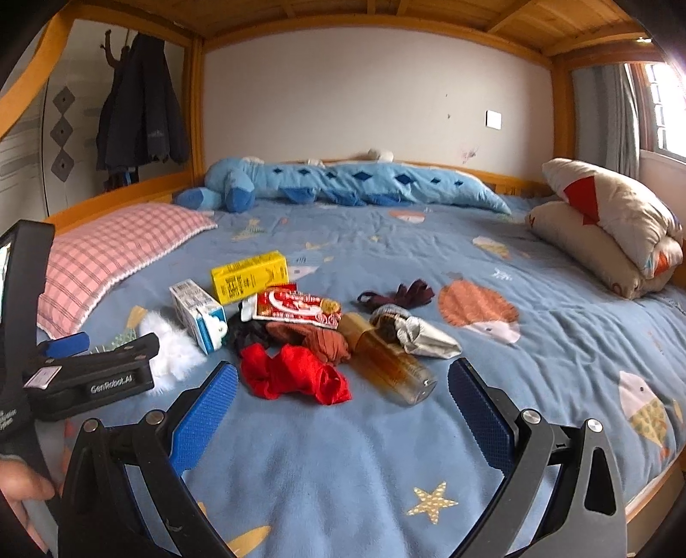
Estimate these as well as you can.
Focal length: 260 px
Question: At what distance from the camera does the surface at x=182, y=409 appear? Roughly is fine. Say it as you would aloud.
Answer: seven centimetres

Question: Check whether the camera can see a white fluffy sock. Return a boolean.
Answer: true

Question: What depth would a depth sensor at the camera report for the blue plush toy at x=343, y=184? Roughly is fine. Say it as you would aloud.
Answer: one hundred three centimetres

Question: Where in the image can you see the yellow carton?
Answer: x=250, y=276

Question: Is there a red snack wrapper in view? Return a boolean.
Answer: true

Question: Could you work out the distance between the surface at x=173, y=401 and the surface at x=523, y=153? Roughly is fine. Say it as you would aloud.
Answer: one hundred sixty-seven centimetres

